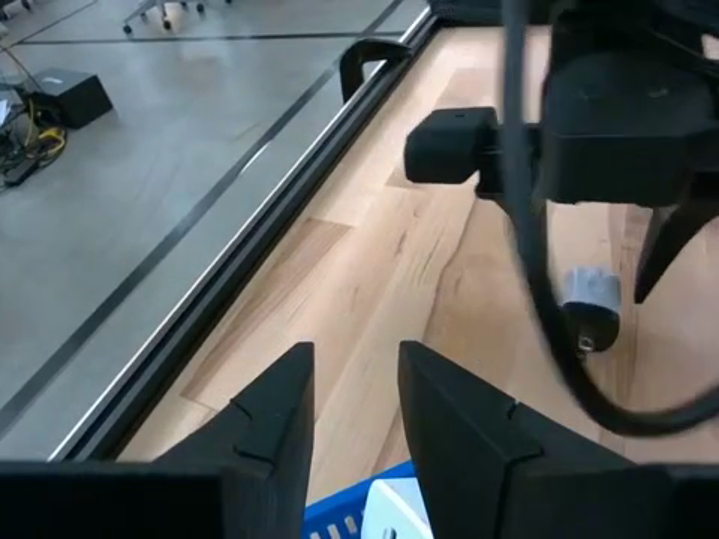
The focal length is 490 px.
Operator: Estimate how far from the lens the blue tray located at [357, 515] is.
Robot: about 17.0 cm
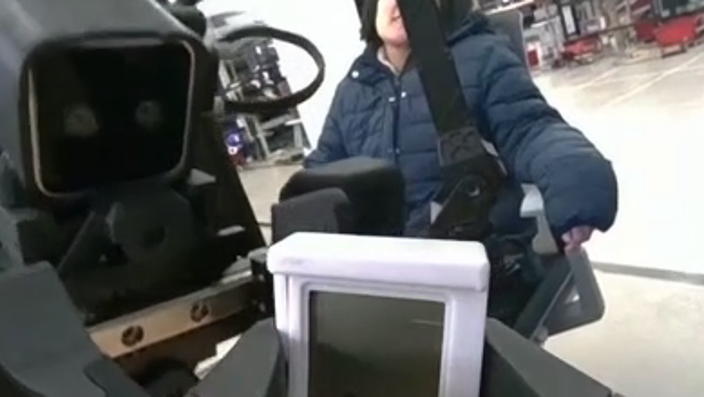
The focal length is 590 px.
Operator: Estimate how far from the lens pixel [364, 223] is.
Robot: about 20.7 cm
